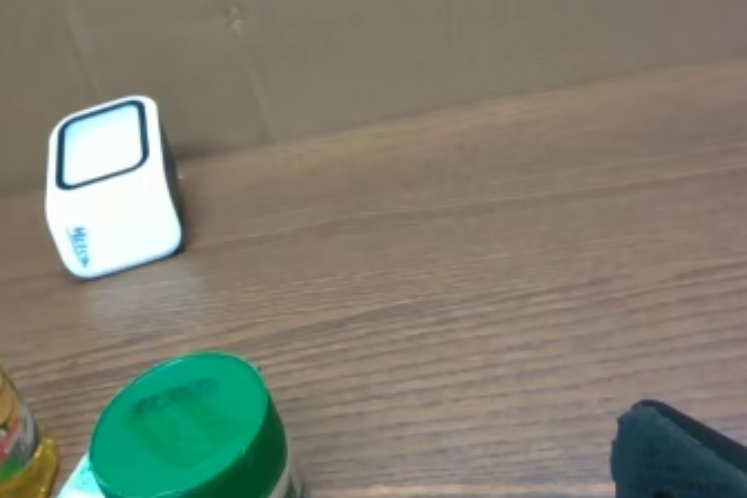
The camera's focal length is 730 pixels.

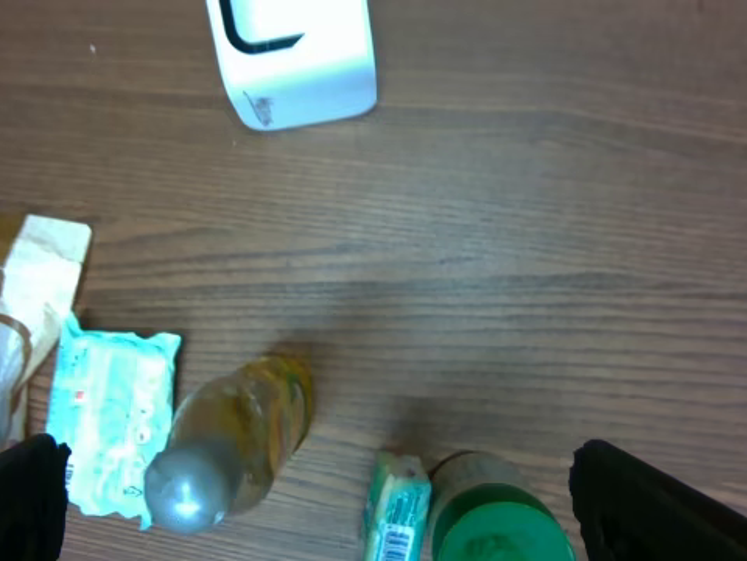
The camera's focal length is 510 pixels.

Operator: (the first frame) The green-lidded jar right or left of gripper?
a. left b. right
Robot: a
